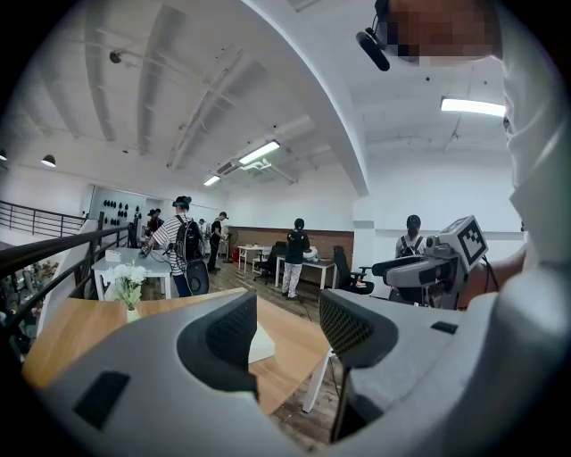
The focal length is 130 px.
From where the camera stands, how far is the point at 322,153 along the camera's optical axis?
2.89m

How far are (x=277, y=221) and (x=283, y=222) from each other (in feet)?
0.81

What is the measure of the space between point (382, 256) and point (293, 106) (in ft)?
10.78

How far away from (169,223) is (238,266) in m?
3.32

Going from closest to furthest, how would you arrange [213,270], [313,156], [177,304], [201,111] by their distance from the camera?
[177,304] < [201,111] < [313,156] < [213,270]

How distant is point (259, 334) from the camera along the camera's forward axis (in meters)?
0.43

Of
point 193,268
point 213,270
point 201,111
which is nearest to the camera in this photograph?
point 193,268

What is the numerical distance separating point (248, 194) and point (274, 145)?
3.08 meters

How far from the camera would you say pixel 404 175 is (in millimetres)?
2133

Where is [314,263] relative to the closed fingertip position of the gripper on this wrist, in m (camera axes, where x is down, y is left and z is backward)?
(0.696, -0.510, -2.391)

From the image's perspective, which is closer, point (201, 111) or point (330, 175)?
point (201, 111)

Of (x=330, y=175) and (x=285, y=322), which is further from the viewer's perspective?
(x=330, y=175)

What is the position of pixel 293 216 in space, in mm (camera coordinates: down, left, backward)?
(-240, -155, -3773)

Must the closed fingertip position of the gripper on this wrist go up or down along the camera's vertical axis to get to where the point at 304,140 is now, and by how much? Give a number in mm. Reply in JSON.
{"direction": "up", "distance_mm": 1856}

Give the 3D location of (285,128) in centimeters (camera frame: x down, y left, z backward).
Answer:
(-193.2, 3.3, -234.1)

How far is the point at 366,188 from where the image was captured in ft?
6.98

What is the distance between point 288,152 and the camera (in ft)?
8.37

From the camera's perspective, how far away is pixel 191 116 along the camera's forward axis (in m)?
1.90

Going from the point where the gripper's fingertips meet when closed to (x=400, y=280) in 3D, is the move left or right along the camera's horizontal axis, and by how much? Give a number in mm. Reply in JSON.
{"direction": "right", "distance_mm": 153}

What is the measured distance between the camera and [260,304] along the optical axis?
78.6 centimetres

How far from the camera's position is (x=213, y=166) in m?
4.21

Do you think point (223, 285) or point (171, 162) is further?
point (171, 162)

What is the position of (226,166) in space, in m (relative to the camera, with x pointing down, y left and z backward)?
(-1.533, 1.607, -3.180)

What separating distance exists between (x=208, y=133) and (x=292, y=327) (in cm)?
393.1

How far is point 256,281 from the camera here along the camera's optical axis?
3.10 m

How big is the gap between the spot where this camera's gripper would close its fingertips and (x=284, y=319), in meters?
0.71

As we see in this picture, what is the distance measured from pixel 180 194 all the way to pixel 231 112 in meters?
4.25
